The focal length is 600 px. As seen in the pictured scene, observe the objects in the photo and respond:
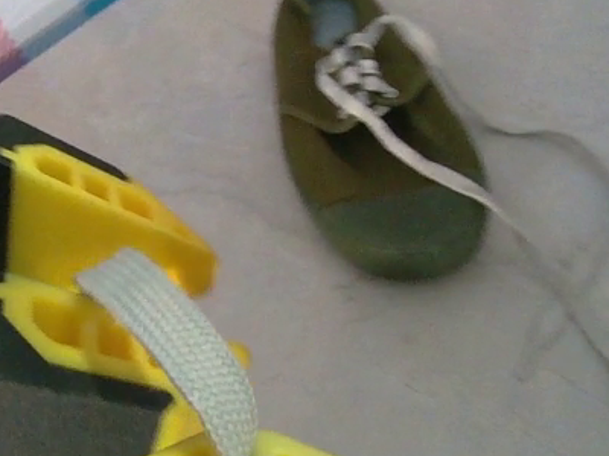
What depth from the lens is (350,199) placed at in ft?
1.064

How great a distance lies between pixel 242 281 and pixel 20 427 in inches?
10.41

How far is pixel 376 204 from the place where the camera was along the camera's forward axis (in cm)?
31.8

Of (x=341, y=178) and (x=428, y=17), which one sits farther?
(x=428, y=17)

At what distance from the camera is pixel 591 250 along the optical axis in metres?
0.321

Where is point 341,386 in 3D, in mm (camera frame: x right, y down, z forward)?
(18, 80, 304)

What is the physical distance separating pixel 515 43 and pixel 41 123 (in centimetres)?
38.8

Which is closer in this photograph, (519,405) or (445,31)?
(519,405)

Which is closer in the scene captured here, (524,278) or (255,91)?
(524,278)

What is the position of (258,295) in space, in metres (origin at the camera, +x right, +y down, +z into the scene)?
(-0.028, 0.040, 0.349)

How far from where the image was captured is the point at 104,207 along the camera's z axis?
0.146 m

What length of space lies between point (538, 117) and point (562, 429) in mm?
193

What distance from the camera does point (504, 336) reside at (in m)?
0.302

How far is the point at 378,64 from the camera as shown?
36.0cm

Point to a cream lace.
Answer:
[180, 342]

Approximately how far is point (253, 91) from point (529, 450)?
314 millimetres

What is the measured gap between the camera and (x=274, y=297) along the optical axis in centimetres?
34.5

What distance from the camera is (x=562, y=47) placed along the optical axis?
1.362 feet
